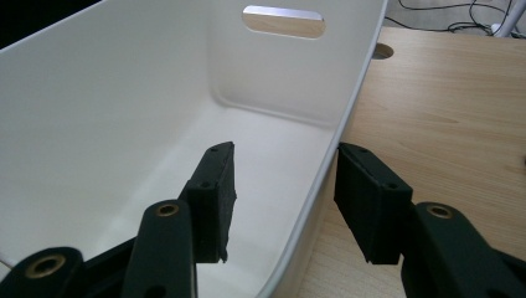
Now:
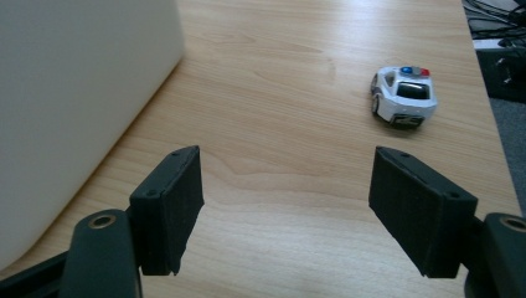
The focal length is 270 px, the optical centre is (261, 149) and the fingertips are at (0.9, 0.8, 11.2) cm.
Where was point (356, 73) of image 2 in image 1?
[503, 147]
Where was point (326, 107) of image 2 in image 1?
[484, 182]
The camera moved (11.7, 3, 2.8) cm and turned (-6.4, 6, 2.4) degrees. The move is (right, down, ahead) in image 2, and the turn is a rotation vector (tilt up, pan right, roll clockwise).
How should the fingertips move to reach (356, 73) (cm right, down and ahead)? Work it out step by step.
Match in image 1: (503, 147)
Lens distortion: small
Without the rotation = (503, 147) rotated by (6.4, -6, -2.4) degrees = (457, 109)
Parallax in x = 457 - 356 = 101 px
Pixels from centre = 457 - 261 = 196 px
Depth = (focal length · move right - pixels from centre · move ahead) / parallax = (270 · 11.7 - 196 · 2.8) / 101 = (3159 - 548.8) / 101 = 2610.2 / 101 = 25.8 cm
Right of the camera = (x - centre x) · depth / focal length = (356 - 261) · 25.8 / 270 = 9.1 cm
Down from the camera = (y - centre y) · depth / focal length = (73 - 149) · 25.8 / 270 = -7.3 cm
From the fingertips = (right, down, depth) - fingertips = (9.1, -7.3, 25.8) - (0.9, 0.8, 11.2) = (8.2, -8.1, 14.6) cm
Would the fingertips close on that exact spot? no
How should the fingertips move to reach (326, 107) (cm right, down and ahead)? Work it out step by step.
Match in image 1: (484, 182)
Lens distortion: small
Without the rotation = (484, 182) rotated by (6.4, -6, -2.4) degrees = (440, 142)
Parallax in x = 440 - 326 = 114 px
Pixels from centre = 440 - 261 = 179 px
Depth = (focal length · move right - pixels from centre · move ahead) / parallax = (270 · 11.7 - 179 · 2.8) / 114 = (3159 - 501.2) / 114 = 2657.8 / 114 = 23.3 cm
Right of the camera = (x - centre x) · depth / focal length = (326 - 261) · 23.3 / 270 = 5.6 cm
Down from the camera = (y - centre y) · depth / focal length = (107 - 149) · 23.3 / 270 = -3.6 cm
From the fingertips = (right, down, depth) - fingertips = (5.6, -3.6, 23.3) - (0.9, 0.8, 11.2) = (4.7, -4.4, 12.1) cm
Would the fingertips close on that exact spot? no
